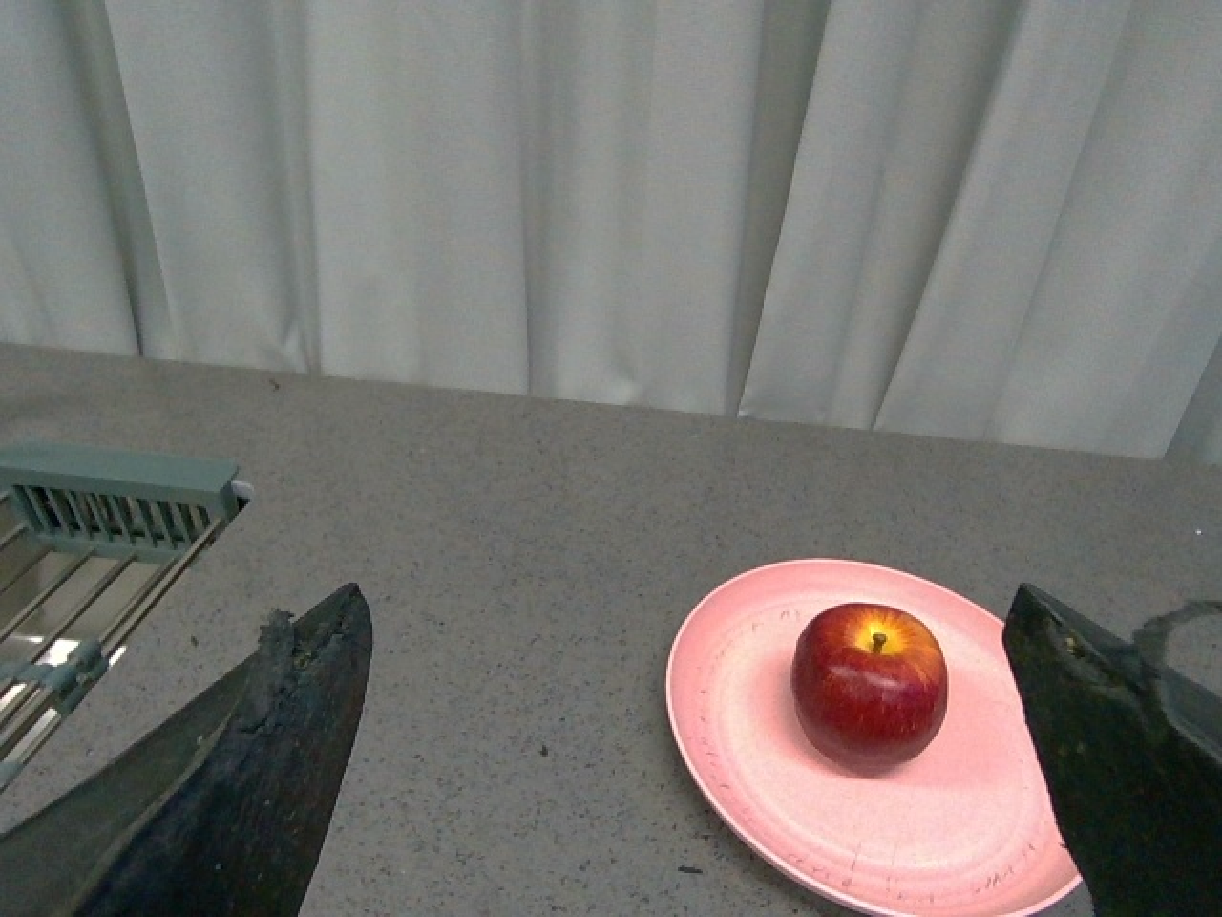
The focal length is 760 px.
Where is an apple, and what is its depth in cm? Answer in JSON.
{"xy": [867, 677], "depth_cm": 36.6}
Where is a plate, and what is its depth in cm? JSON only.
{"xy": [951, 835], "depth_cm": 37.4}
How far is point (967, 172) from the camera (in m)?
0.575
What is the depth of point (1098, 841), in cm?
8.3
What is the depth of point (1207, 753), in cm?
6.9
